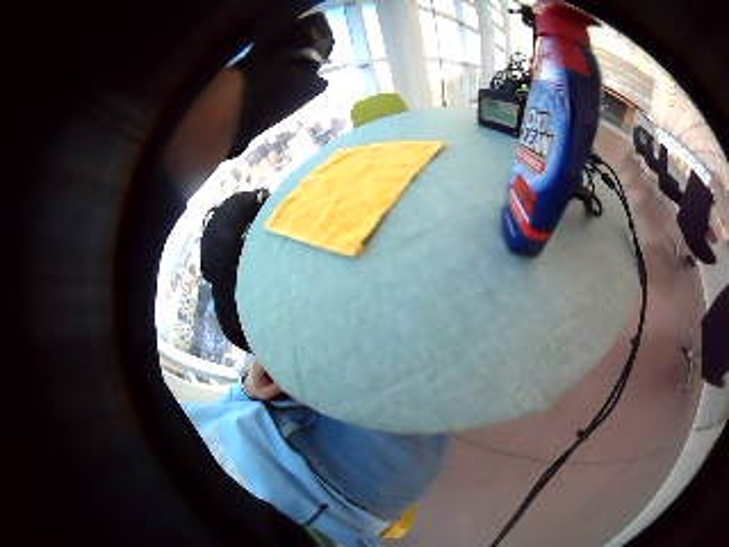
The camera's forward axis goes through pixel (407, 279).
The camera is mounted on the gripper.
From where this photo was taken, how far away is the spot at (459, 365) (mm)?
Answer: roughly 113 mm
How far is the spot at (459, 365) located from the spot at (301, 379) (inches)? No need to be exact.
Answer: roughly 6 in
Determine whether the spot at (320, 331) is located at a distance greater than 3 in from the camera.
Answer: yes
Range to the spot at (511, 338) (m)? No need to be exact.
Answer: roughly 0.11 m
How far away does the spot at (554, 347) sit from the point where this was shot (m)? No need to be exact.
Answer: roughly 0.10 m
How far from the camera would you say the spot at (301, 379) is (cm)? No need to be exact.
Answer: roughly 13 cm
